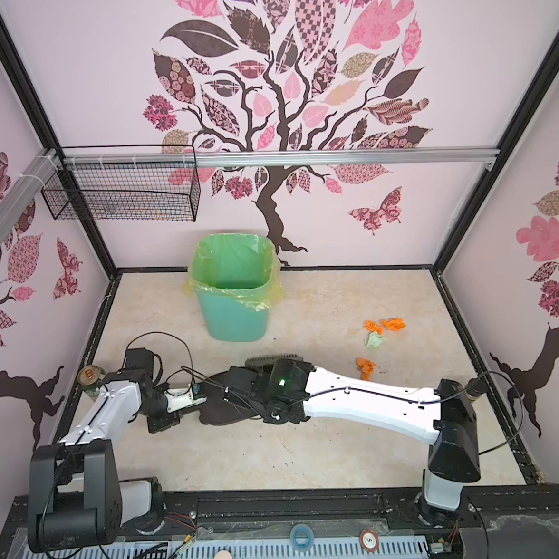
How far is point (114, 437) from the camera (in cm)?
51.6
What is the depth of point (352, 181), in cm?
103.9
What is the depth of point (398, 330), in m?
1.06
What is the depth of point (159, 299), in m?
1.15
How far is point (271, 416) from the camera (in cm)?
50.6
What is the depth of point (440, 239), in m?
1.22
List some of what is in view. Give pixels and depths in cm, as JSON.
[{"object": "green scrap right side", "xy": [374, 340], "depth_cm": 103.2}, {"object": "black wire mesh basket", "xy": [94, 182], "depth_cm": 95.4}]
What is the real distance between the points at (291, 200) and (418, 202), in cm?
40.8
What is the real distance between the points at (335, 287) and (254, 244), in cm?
37.5
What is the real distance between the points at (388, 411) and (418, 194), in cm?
85.2
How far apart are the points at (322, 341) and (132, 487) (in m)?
0.64
